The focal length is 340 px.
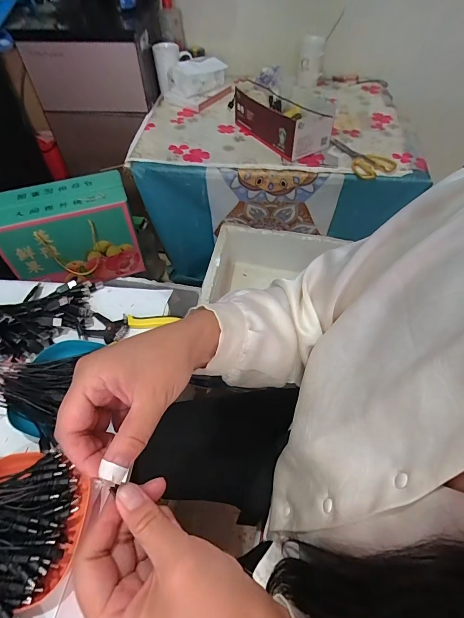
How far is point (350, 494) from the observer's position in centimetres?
26.0

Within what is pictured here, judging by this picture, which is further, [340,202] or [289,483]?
[340,202]

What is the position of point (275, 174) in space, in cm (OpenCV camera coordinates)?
(10.2, -31.6, 78.8)

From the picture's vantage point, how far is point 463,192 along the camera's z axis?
0.238 meters

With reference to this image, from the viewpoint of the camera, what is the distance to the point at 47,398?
1.321ft

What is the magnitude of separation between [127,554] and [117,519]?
2.4cm

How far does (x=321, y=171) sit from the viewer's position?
0.789 metres

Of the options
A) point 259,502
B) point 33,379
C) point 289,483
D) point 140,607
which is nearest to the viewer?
point 140,607

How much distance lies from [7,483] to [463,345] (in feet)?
1.471

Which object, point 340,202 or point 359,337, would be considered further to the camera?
point 340,202

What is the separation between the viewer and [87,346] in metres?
0.489

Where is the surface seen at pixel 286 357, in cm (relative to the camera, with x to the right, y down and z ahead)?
(5.8, 5.2, 35.6)

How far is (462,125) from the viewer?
116.0cm

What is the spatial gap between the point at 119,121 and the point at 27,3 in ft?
1.496

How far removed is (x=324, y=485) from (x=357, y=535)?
4.7cm

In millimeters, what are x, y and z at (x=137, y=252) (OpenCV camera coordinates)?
(-269, -160, 952)

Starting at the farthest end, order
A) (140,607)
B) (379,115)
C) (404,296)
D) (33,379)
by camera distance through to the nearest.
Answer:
1. (379,115)
2. (33,379)
3. (404,296)
4. (140,607)

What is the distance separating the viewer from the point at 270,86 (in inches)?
34.23

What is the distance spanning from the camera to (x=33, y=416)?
412 millimetres

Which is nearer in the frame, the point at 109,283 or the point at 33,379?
the point at 33,379

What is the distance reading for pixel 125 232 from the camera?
0.882 metres

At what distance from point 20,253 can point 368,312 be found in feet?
2.779

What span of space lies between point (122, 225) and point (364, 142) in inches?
26.14
